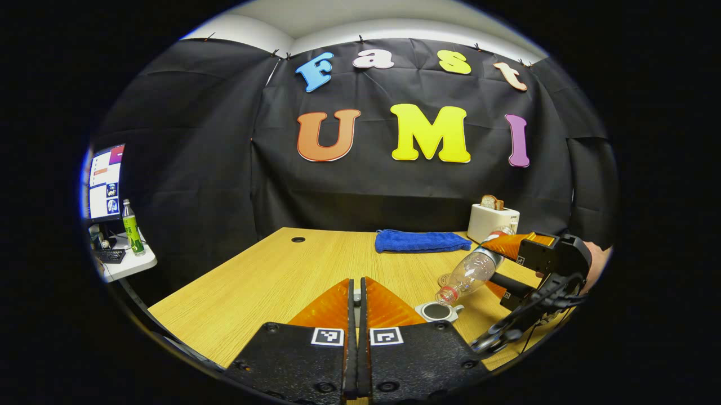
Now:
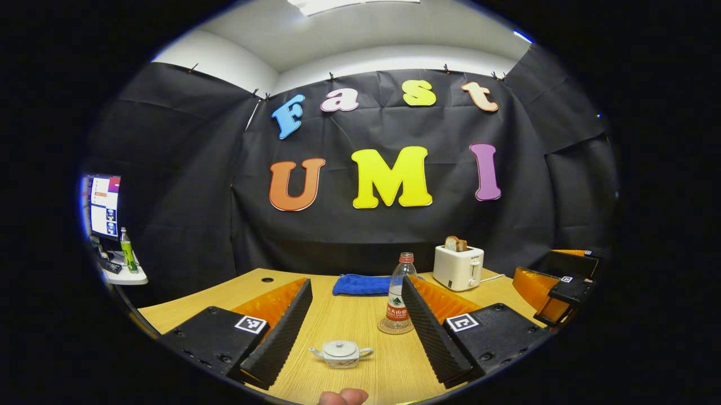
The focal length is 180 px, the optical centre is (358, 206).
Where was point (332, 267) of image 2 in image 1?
[366, 222]
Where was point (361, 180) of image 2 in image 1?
[401, 132]
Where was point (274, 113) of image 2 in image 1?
[298, 69]
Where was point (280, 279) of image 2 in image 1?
[312, 238]
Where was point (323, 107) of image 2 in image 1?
[355, 63]
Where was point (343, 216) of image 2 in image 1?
[381, 167]
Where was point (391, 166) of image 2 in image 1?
[431, 122]
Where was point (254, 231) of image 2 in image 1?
[279, 186]
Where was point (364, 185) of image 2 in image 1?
[404, 137]
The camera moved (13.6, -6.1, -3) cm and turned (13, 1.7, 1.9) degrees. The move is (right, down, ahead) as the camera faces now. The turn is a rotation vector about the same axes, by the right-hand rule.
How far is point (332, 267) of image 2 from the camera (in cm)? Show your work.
In image 1: (366, 222)
Lens distortion: too large to triangulate
Depth by eye ≈ 75.0 cm
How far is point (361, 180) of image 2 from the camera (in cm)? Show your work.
In image 1: (401, 132)
Lens distortion: too large to triangulate
Depth by eye ≈ 77.6 cm
